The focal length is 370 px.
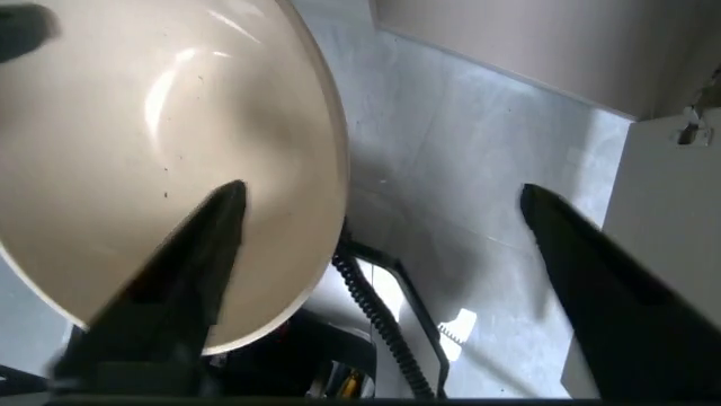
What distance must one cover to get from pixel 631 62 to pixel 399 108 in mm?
331

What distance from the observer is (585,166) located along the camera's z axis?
23.17 inches

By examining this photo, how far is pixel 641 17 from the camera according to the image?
18.19 inches

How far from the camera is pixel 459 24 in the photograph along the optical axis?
0.500 metres

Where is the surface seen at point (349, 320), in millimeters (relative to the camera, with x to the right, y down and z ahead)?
(-12, 145, 455)

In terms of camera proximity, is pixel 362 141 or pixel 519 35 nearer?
pixel 519 35

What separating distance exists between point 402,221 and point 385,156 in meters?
0.123

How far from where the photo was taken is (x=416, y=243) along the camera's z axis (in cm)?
67.3

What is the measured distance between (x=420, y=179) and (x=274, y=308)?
51.5cm

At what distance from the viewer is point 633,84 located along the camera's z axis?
478 mm

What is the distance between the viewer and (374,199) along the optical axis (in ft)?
2.241

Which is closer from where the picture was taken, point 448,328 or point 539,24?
point 539,24

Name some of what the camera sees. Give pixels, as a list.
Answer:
- bowl (148,124)

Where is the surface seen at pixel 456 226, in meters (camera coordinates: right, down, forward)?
(0.171, 0.040, 0.650)

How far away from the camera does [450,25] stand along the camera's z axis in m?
0.503

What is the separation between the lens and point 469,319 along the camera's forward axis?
0.673m

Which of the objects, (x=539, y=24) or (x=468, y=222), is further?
(x=468, y=222)

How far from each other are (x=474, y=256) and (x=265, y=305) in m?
0.533
